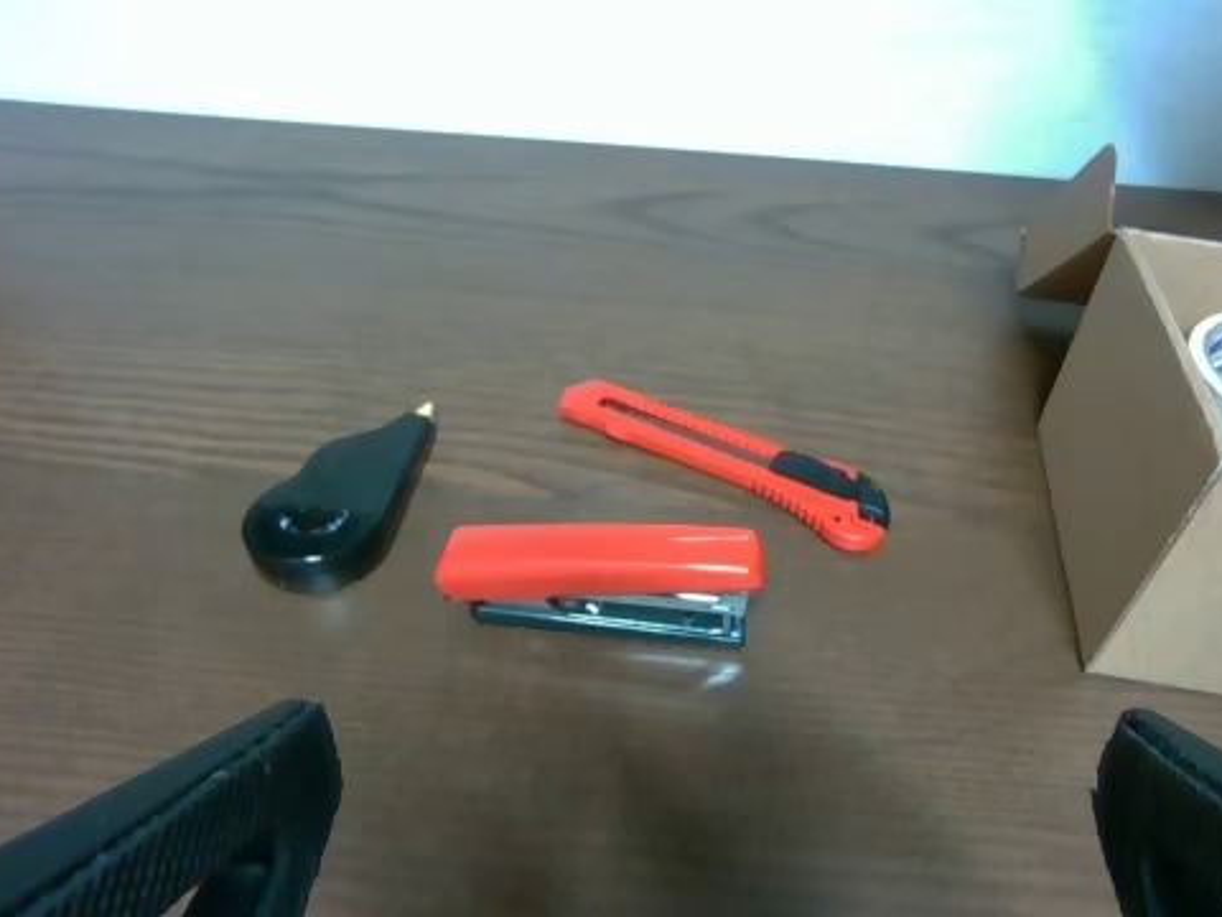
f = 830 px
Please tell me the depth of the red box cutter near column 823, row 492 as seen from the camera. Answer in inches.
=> Roughly 12.6 in.
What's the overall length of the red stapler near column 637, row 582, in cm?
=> I'd say 10.0 cm.
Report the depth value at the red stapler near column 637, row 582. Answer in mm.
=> That's 255 mm.
